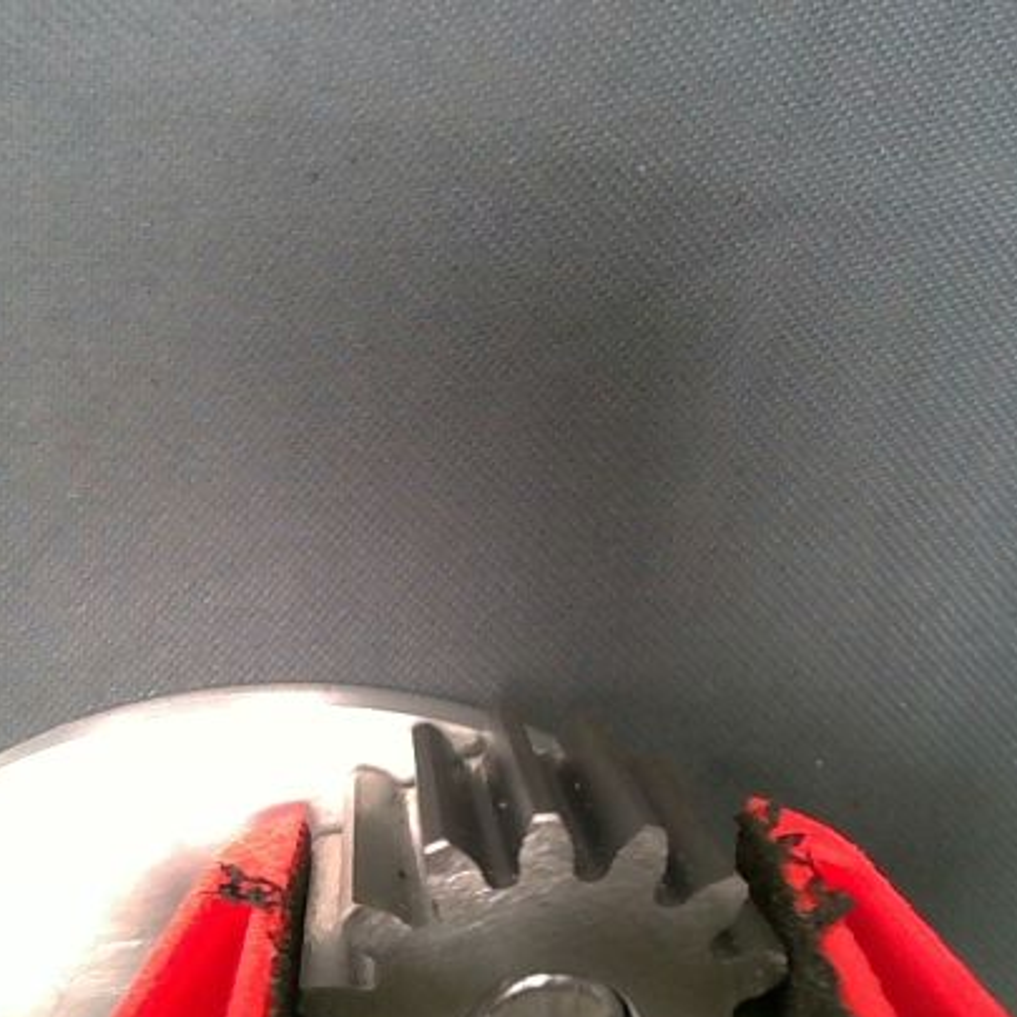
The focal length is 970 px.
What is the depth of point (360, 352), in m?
0.10
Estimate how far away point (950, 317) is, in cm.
10.5
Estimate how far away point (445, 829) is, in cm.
7.8
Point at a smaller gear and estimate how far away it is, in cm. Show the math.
Location: (546, 1008)
Opposite edges: (307, 965), (784, 965)
Size in pixels = 784 − 307 = 477 px
Physical size ≈ 3.9 cm
Distance = focal length × physical size ÷ size in pixels = 970 × 3.9 ÷ 477 = 7.9 cm
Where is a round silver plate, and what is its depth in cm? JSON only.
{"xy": [8, 955], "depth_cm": 10.7}
